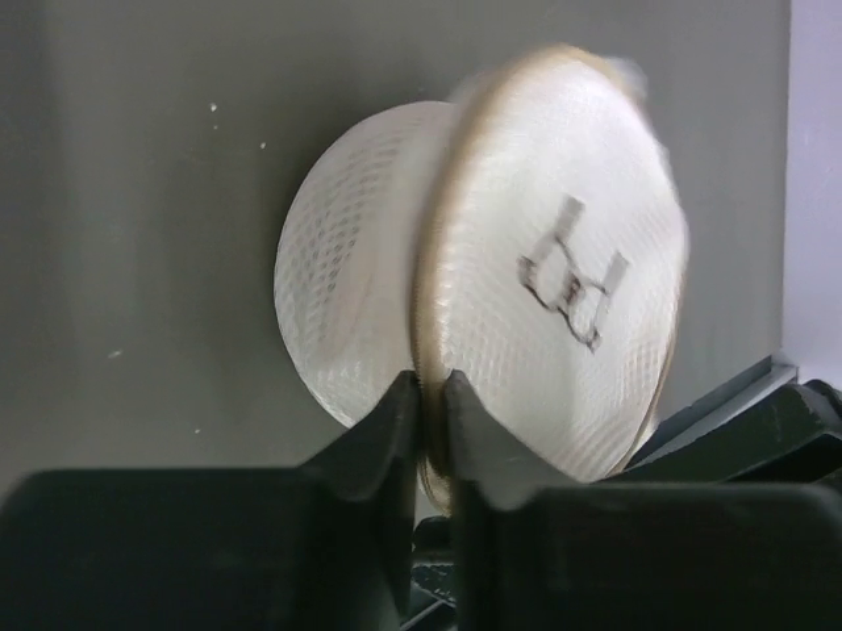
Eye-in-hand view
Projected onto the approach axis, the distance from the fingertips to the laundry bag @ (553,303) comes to 3.9cm.
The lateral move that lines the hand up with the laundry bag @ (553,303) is 4.3cm to the right.
